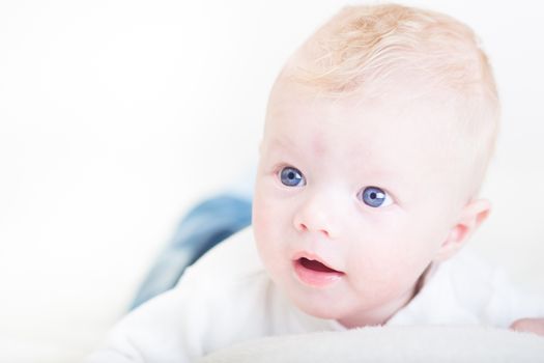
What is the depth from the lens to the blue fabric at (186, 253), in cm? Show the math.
Edge pixels: (131, 304), (251, 205)
Real size parallel to the image plane ≈ 10.5 cm
Size in the image = √((251 - 131)² + (304 - 205)²) = 156 px
Focal length ≈ 1460 px
Depth = focal length · real size / size in the image = 1460 · 10.5 / 156 = 98.3 cm
